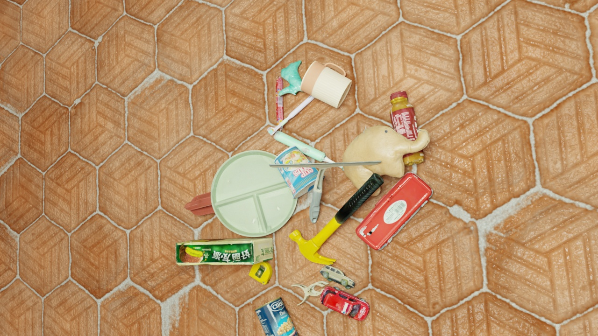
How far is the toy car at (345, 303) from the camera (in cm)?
103.1
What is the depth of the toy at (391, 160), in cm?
98.8
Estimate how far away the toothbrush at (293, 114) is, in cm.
113.8
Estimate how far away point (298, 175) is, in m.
1.035
